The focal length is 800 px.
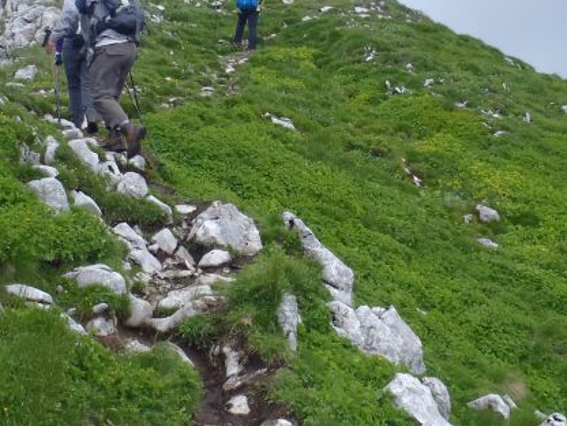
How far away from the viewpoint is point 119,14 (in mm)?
15986

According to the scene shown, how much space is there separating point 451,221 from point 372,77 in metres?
11.2

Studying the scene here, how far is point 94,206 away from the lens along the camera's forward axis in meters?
12.4

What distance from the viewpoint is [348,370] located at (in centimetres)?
968

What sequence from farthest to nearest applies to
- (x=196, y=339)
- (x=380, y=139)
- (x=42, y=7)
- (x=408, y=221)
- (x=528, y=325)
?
(x=42, y=7) > (x=380, y=139) > (x=408, y=221) > (x=528, y=325) > (x=196, y=339)

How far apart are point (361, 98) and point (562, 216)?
8.86 metres

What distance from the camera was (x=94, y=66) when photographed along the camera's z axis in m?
16.0

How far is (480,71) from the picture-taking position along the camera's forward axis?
103 ft

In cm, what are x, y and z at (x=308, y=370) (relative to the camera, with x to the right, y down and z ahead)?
(31, 181, 935)

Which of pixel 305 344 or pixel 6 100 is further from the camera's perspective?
pixel 6 100

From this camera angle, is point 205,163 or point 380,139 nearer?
point 205,163

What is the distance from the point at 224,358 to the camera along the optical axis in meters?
9.81

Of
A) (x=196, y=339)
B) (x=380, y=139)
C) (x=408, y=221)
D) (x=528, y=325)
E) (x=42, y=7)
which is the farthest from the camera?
(x=42, y=7)

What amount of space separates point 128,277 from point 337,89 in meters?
17.1

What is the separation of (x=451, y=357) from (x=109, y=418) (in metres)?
6.49

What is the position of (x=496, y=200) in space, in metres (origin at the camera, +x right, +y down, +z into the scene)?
(5.47, -0.34, 20.12)

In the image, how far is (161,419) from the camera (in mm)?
8064

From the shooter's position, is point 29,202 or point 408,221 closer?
point 29,202

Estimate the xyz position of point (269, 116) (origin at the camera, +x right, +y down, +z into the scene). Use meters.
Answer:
(-0.37, -2.62, 21.51)

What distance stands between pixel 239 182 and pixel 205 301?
239 inches

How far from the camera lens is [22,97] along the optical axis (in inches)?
671

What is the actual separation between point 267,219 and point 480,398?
469 cm

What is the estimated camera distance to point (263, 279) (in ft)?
34.1
